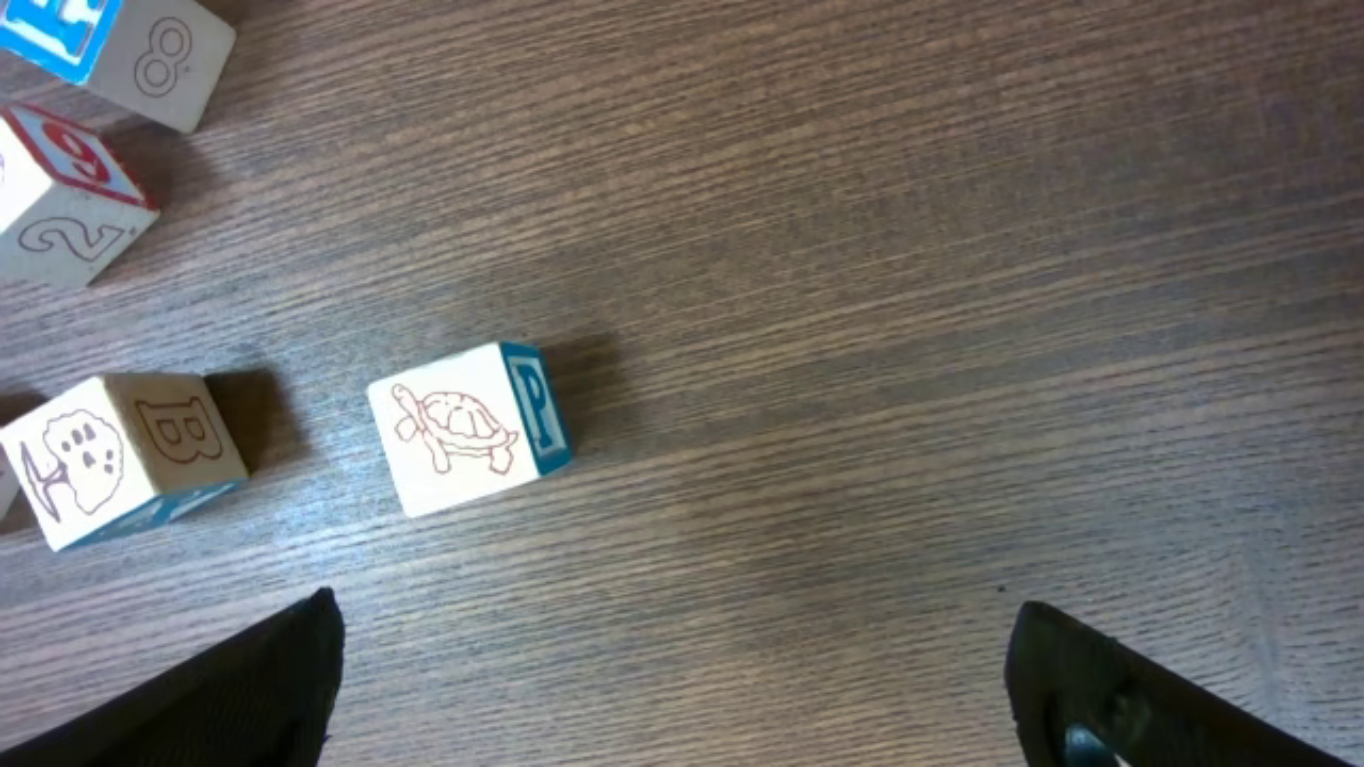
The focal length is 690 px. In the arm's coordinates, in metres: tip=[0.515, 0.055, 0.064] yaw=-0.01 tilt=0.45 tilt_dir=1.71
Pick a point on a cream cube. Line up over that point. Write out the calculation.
Cream cube: pixel (139, 50)
Going straight down, the gripper lands at: (697, 531)
Offset right in the picture: about -0.129 m
Offset up in the picture: about 0.111 m
Picture right, in the arm's axes = (cos(yaw), sin(yaw)) = (cos(-0.01), sin(-0.01)) = (1.000, -0.010)
Picture up, in the arm's axes = (-sin(yaw), cos(yaw)) = (0.010, 1.000)
Move = offset right * picture right + offset up * picture up = -0.129 * (1.000, -0.010) + 0.111 * (0.010, 1.000) = (-0.128, 0.112) m
Goal = tip + move = (0.515, 0.055) + (-0.128, 0.112) = (0.387, 0.167) m
Length of the move = sqrt((-0.128)^2 + 0.112^2) = 0.170 m
Already lined up (within 0.02 m)? 0.170 >= 0.02, so no
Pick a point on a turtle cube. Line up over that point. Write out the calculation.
Turtle cube: pixel (465, 412)
Going straight down, the gripper lands at: (697, 531)
Offset right in the picture: about -0.046 m
Offset up in the picture: about 0.029 m
Picture right, in the arm's axes = (cos(yaw), sin(yaw)) = (cos(-0.01), sin(-0.01)) = (1.000, -0.010)
Picture up, in the arm's axes = (-sin(yaw), cos(yaw)) = (0.010, 1.000)
Move = offset right * picture right + offset up * picture up = -0.046 * (1.000, -0.010) + 0.029 * (0.010, 1.000) = (-0.046, 0.029) m
Goal = tip + move = (0.515, 0.055) + (-0.046, 0.029) = (0.469, 0.084) m
Length of the move = sqrt((-0.046)^2 + 0.029^2) = 0.054 m
Already lined up (within 0.02 m)? 0.054 >= 0.02, so no
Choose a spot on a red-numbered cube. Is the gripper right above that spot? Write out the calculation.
Red-numbered cube: pixel (77, 211)
Going straight down, the gripper lands at: (697, 531)
Offset right in the picture: about -0.148 m
Offset up in the picture: about 0.075 m
Picture right, in the arm's axes = (cos(yaw), sin(yaw)) = (cos(-0.01), sin(-0.01)) = (1.000, -0.010)
Picture up, in the arm's axes = (-sin(yaw), cos(yaw)) = (0.010, 1.000)
Move = offset right * picture right + offset up * picture up = -0.148 * (1.000, -0.010) + 0.075 * (0.010, 1.000) = (-0.147, 0.076) m
Goal = tip + move = (0.515, 0.055) + (-0.147, 0.076) = (0.368, 0.131) m
Length of the move = sqrt((-0.147)^2 + 0.076^2) = 0.165 m
Lined up (within 0.02 m)? 0.165 >= 0.02, so no
